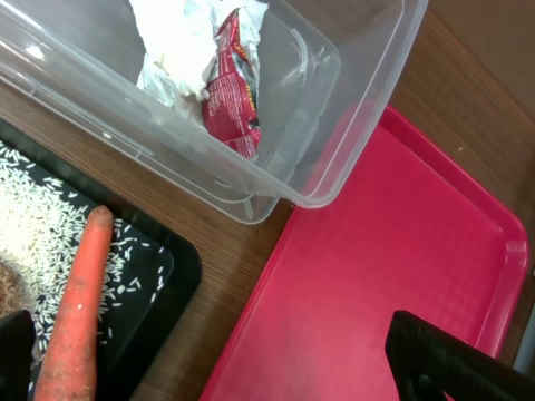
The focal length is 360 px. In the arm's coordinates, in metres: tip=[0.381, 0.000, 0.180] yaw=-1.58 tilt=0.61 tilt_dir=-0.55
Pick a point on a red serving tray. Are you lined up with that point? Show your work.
Red serving tray: at (412, 246)
Where the gripper would land if it went straight down: (127, 259)
Offset right in the image ≈ 0.287 m
Offset up in the image ≈ 0.005 m
Image right, in the arm's axes = (cos(yaw), sin(yaw)) = (cos(-1.58), sin(-1.58)) = (-0.009, -1.000)
Image up, in the arm's axes = (-sin(yaw), cos(yaw)) = (1.000, -0.009)
Move = offset right × image right + offset up × image up = 0.287 × (-0.009, -1.000) + 0.005 × (1.000, -0.009) = (0.002, -0.287) m
New position = tip + move = (0.381, 0.000) + (0.002, -0.287) = (0.383, -0.287) m
Length of the move = √(0.002² + (-0.287)²) = 0.287 m
Lined up (within 0.02 m)? 0.287 ≥ 0.02, so no
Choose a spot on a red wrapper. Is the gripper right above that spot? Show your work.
Red wrapper: at (230, 115)
Where the gripper would land if it went straight down: (127, 259)
Offset right in the image ≈ 0.061 m
Offset up in the image ≈ 0.102 m
Image right, in the arm's axes = (cos(yaw), sin(yaw)) = (cos(-1.58), sin(-1.58)) = (-0.009, -1.000)
Image up, in the arm's axes = (-sin(yaw), cos(yaw)) = (1.000, -0.009)
Move = offset right × image right + offset up × image up = 0.061 × (-0.009, -1.000) + 0.102 × (1.000, -0.009) = (0.101, -0.062) m
New position = tip + move = (0.381, 0.000) + (0.101, -0.062) = (0.482, -0.062) m
Length of the move = √(0.101² + (-0.062)²) = 0.119 m
Lined up (within 0.02 m)? 0.119 ≥ 0.02, so no
